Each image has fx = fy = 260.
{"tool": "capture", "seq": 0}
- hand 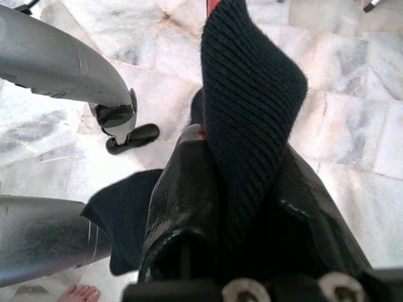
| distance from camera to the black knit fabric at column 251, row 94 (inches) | 2.2 |
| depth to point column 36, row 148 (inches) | 35.6 |
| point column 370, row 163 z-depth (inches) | 34.9 |
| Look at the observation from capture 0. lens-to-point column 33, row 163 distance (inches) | 35.2 |
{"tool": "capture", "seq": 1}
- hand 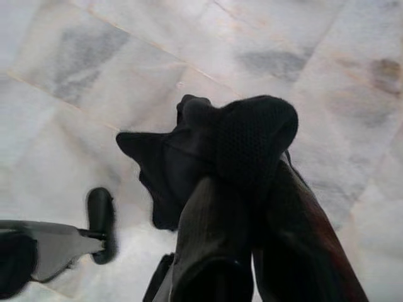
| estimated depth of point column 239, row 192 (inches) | 2.5 |
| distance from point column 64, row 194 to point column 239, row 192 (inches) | 27.5 |
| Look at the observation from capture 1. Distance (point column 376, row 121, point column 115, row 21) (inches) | 30.3 |
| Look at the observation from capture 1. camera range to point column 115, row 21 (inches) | 26.4 |
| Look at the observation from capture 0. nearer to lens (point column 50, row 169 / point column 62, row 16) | point column 50, row 169 |
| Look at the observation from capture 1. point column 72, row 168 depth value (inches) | 25.7 |
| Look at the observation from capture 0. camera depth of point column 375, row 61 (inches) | 38.5 |
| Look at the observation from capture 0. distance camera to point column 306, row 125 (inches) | 36.1 |
